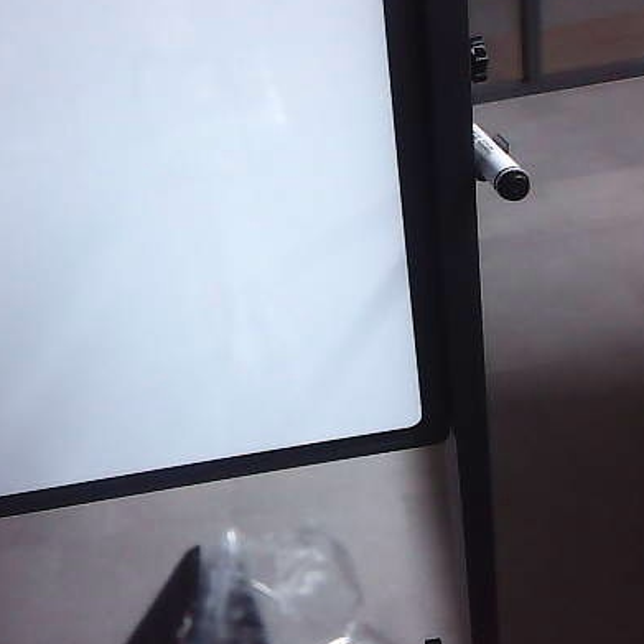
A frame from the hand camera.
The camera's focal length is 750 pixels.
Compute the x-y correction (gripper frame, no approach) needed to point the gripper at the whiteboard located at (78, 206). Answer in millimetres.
left by 105 / down by 98
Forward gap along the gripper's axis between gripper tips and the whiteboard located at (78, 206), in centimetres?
28.9
